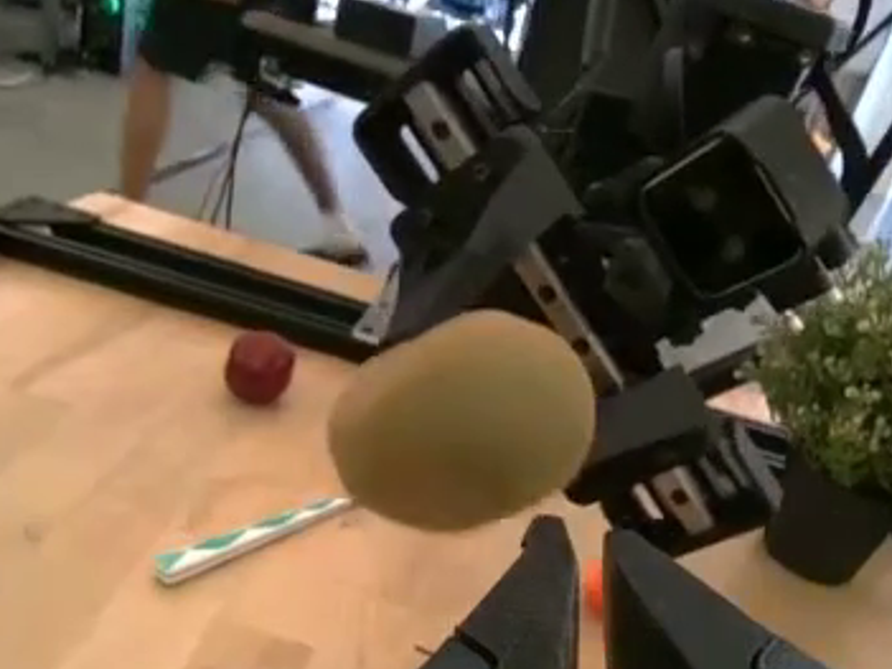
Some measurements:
<question>So how long's the brownish-green oval fruit? Tell me briefly.</question>
<answer>Maybe 6 cm.</answer>
<question>How broad is the brownish-green oval fruit? Tell me briefly.</question>
<answer>4 cm or so.</answer>
